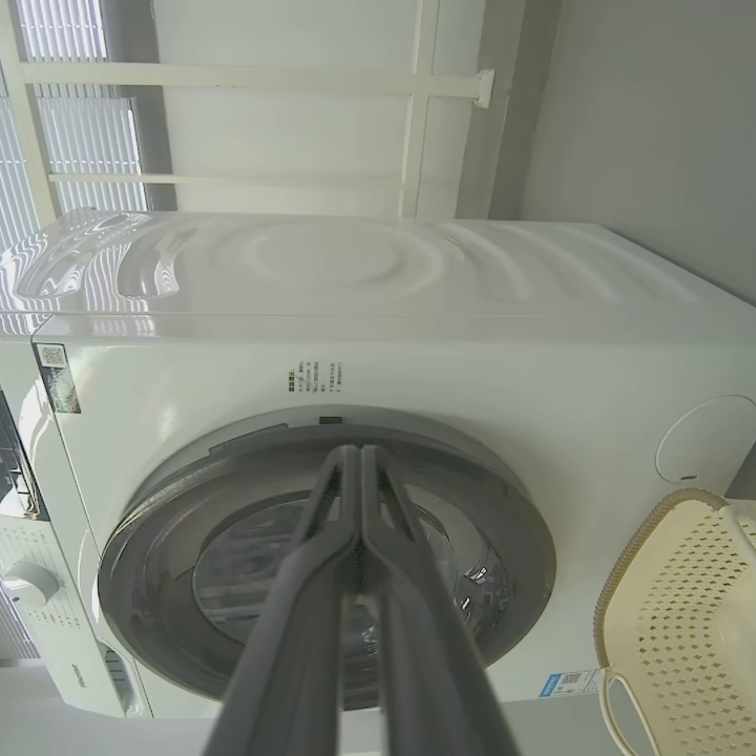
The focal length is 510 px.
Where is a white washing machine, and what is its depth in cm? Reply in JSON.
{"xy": [175, 348], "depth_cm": 41.6}
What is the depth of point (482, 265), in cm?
57.5
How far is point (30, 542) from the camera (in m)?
0.544
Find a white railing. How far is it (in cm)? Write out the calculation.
Position in the image: (414, 82)
Edges: (12, 112), (427, 112)
Size in pixels = 427 - 12 = 415 px
Actual size ~ 81.3 cm
Depth = focal length * actual size / size in pixels = 510 * 81.3 / 415 = 99.9 cm
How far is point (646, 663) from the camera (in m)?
0.550
